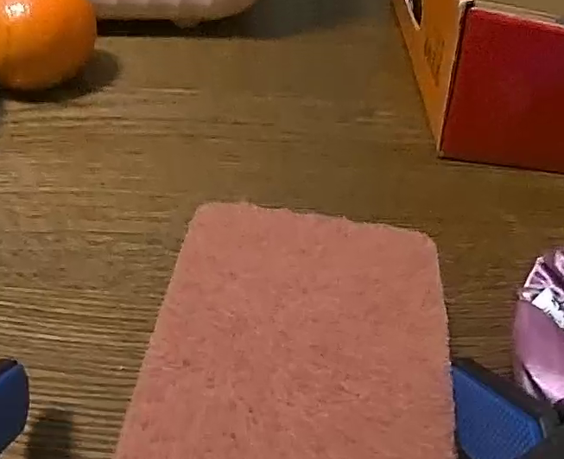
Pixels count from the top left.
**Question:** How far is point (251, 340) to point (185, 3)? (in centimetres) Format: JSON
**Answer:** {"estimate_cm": 25.4}

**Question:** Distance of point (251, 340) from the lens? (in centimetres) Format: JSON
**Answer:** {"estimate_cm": 14.4}

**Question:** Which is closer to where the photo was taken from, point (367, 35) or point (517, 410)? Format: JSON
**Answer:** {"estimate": "point (517, 410)"}

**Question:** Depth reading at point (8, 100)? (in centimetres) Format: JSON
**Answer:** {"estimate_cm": 28.9}

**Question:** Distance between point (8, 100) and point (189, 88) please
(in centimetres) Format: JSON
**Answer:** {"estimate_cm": 9.0}

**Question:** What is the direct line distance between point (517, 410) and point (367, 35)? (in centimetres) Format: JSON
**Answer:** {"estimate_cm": 31.7}

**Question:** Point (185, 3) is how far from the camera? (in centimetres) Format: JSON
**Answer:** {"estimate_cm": 34.3}

